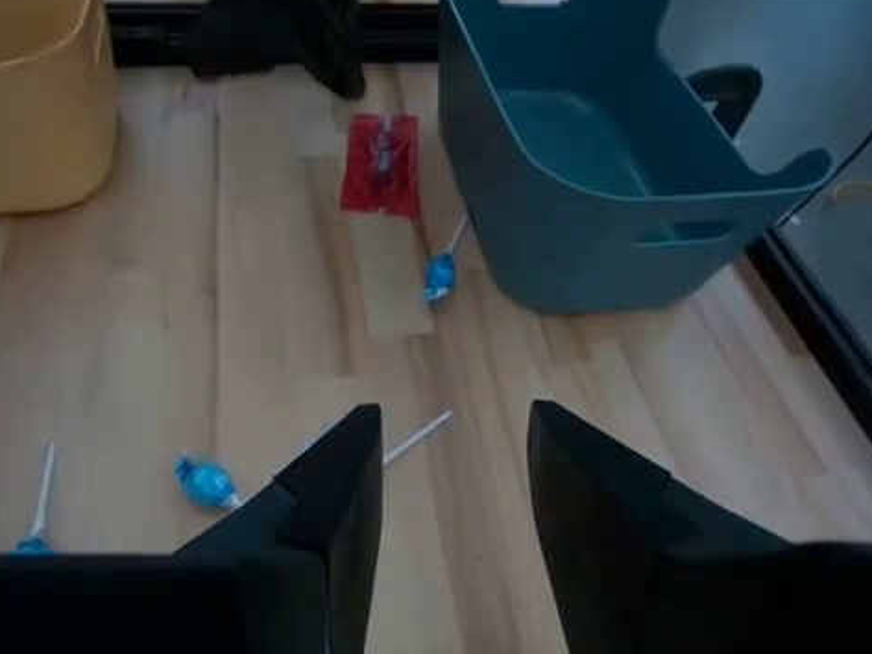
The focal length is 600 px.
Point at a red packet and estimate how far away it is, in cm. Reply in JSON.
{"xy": [381, 181], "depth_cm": 46.0}
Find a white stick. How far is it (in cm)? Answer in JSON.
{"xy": [429, 429], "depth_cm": 34.2}
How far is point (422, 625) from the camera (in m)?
0.281
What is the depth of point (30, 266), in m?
0.386
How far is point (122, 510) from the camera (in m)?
0.301
